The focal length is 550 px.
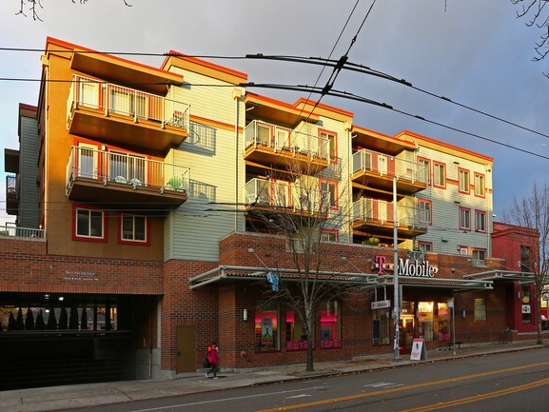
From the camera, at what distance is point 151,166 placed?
2350 centimetres

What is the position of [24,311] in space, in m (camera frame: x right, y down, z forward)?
(-12.16, 5.13, 26.40)

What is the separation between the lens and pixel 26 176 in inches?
1195

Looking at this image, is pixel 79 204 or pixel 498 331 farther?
pixel 498 331

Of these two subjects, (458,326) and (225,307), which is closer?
(225,307)

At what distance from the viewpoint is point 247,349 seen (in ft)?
76.1

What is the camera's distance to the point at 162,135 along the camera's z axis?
2374 centimetres

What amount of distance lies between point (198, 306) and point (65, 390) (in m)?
6.96

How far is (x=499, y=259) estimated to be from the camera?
35493mm

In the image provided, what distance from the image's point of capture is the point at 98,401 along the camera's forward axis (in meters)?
16.0

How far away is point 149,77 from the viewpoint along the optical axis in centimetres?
2432

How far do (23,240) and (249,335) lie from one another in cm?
998

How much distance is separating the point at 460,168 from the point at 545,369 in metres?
21.5

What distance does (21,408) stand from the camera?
1500 cm

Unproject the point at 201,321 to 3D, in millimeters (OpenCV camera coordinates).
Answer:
(-3225, 5065, 23994)

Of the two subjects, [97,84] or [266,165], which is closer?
[97,84]

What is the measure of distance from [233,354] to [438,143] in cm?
2109

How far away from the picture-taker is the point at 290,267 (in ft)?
82.2

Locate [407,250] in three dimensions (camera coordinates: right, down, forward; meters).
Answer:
(7.10, 2.38, 29.20)

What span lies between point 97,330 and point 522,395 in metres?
20.4

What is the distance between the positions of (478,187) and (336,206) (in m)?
16.2

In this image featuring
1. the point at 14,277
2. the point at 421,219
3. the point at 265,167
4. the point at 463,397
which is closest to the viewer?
the point at 463,397

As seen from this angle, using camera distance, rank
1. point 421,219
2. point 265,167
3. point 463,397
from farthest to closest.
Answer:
point 421,219, point 265,167, point 463,397
